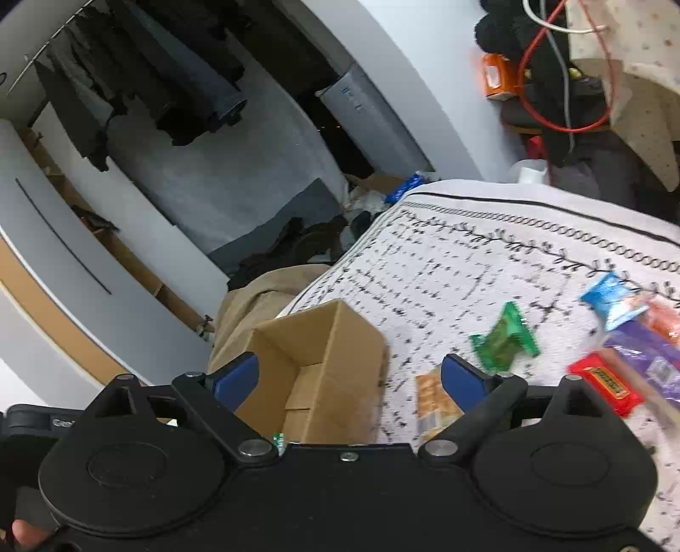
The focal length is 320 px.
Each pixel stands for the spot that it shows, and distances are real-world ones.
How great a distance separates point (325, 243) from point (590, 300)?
1437 mm

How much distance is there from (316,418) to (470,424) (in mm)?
195

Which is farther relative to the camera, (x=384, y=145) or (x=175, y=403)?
(x=384, y=145)

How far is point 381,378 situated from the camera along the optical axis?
0.328 meters

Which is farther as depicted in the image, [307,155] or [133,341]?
[307,155]

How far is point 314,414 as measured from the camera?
9.21 inches

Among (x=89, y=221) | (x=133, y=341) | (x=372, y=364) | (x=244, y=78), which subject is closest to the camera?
(x=372, y=364)

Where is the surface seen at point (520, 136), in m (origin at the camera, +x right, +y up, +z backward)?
(0.473, 0.394, -0.722)

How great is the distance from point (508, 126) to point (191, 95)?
3.805ft

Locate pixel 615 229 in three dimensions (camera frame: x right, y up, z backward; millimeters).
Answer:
(277, 51, -241)

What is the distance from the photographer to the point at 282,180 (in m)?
1.942

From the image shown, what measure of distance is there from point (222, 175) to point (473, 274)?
1.820m

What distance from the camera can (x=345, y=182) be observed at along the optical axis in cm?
205.2

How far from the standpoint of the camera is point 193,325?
1.815 m

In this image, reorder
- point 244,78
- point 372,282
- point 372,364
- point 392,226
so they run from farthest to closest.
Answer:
point 244,78 → point 392,226 → point 372,282 → point 372,364

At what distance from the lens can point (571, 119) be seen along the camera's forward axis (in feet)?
1.662

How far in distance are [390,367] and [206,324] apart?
1.858 m

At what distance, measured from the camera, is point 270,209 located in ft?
6.491

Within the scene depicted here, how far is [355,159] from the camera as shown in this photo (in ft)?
6.229

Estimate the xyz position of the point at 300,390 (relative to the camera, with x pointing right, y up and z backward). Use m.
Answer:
(-0.066, -0.150, -0.402)

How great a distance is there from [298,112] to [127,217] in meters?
1.262

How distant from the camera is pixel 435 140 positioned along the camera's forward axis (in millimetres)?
913

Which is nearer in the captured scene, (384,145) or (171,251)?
(384,145)
